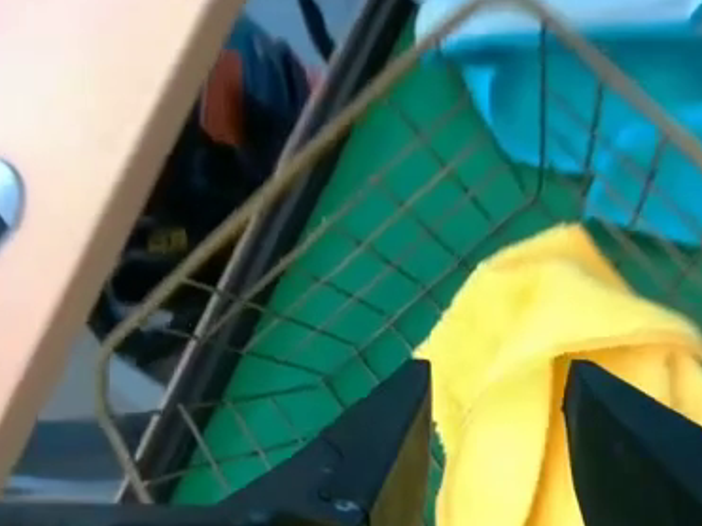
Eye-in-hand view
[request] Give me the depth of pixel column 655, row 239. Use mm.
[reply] Around 275mm.
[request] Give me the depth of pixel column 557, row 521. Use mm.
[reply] Around 225mm.
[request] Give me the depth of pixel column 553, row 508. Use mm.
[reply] Around 226mm.
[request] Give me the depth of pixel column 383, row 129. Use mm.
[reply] Around 359mm.
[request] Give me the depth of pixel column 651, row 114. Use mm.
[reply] Around 177mm.
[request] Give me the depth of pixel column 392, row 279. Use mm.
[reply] Around 338mm.
